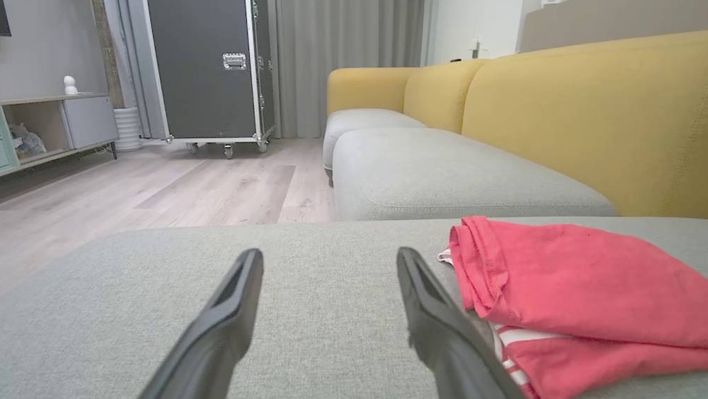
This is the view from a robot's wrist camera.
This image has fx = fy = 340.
[request] Okay, the point at <383, 150> versus the garment near <580, 301>: which one's closer to the camera?
[reply] The garment near <580, 301>.
[request] is the camera less than 2000mm away from the point at <488, 115>
[reply] Yep.
[request] Depth to the point at <265, 250>, please. Use millimetres.
[reply] 383mm.
[request] Does the point at <565, 297> fall at a range of less than 150mm from the camera?
[reply] Nope.
[request] which is deeper the point at <365, 106> or the point at <601, 245>
[reply] The point at <365, 106>.
[request] the depth at the point at <546, 220> in millimetres?
[reply] 507mm.
[request] If I drew a straight line from the point at <488, 115> to the garment near <580, 301>, how long would it be in millimetres?
[reply] 1324mm.
